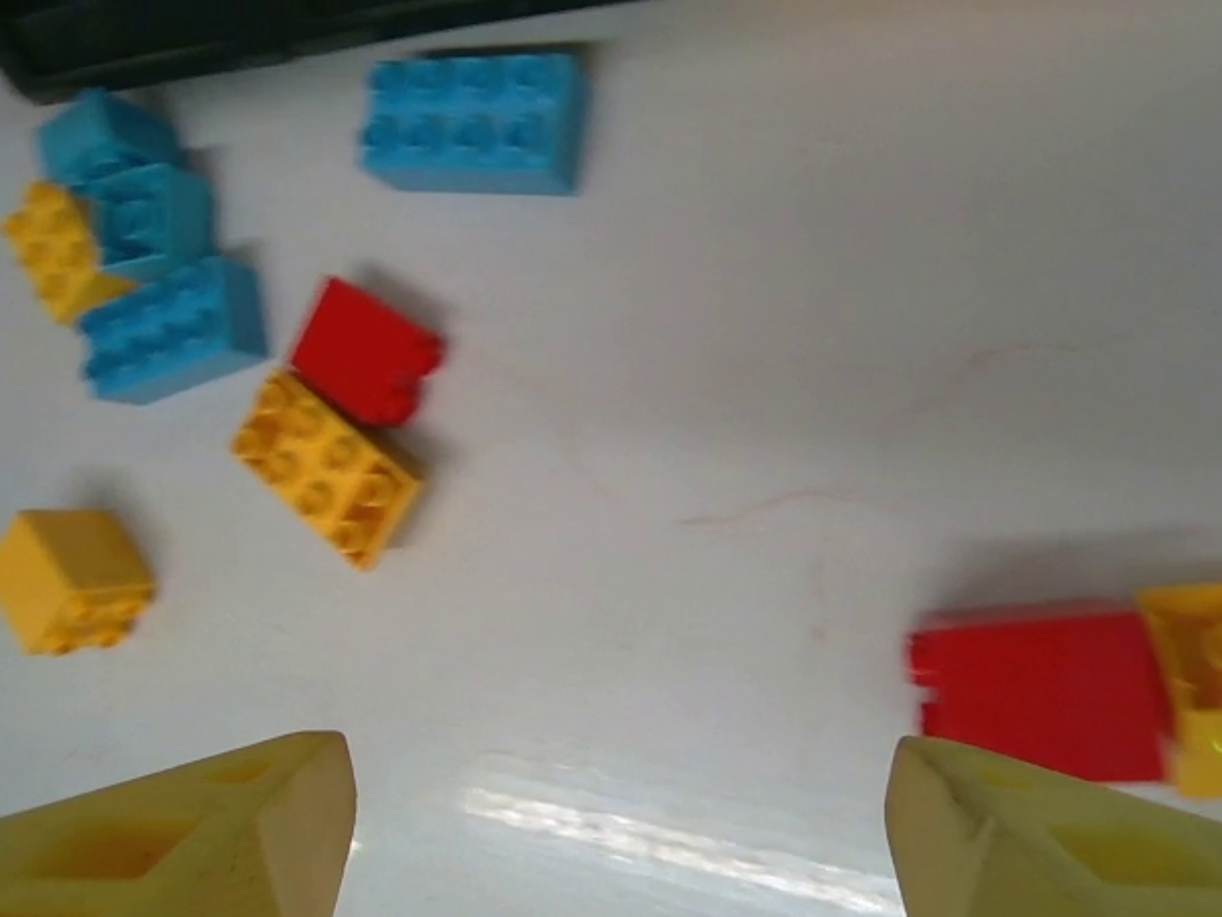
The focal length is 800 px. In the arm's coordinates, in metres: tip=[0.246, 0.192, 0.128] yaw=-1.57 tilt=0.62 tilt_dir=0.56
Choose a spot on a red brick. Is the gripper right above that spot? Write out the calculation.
Red brick: at (1029, 694)
Spot straight below the gripper: (784, 643)
Gap right in the image ≈ 0.052 m
Gap up in the image ≈ -0.003 m
Image right, in the arm's axes = (cos(yaw), sin(yaw)) = (cos(-1.57), sin(-1.57)) = (0.001, -1.000)
Image up, in the arm's axes = (-sin(yaw), cos(yaw)) = (1.000, 0.001)
Move = gap right * image right + gap up * image up = 0.052 * (0.001, -1.000) + (-0.003) * (1.000, 0.001) = (-0.003, -0.052) m
Target = tip + move = (0.246, 0.192) + (-0.003, -0.052) = (0.243, 0.140) m
Length of the move = sqrt((-0.003)^2 + (-0.052)^2) = 0.052 m
Lined up (within 0.02 m)? 0.052 >= 0.02, so no
